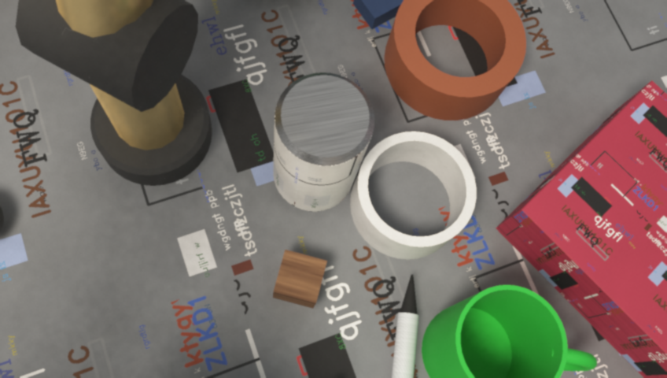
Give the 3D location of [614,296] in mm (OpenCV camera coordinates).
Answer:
(203, 78, 481)

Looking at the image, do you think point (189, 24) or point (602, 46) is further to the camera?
point (602, 46)

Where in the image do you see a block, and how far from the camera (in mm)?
(299, 279), 491 mm

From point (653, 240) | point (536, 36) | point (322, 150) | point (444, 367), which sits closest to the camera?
point (322, 150)

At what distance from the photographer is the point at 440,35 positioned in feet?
1.969

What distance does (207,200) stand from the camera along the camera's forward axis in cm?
53.5

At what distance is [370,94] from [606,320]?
263 millimetres

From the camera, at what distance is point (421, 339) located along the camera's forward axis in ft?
1.702

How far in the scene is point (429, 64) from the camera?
0.536 metres

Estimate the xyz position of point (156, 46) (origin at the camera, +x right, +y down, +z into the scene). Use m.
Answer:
(-0.097, -0.078, 0.365)

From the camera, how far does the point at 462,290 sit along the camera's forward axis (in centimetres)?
53.3

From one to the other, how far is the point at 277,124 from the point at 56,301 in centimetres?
22.4

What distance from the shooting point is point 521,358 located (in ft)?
1.625

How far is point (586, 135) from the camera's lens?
1.917 feet

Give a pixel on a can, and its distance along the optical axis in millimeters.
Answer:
[320, 139], 429 millimeters

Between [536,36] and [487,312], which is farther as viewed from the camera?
[536,36]

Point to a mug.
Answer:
(500, 339)

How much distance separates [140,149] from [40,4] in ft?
0.537

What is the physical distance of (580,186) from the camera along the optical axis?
50.4 centimetres

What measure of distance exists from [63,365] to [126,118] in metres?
0.190
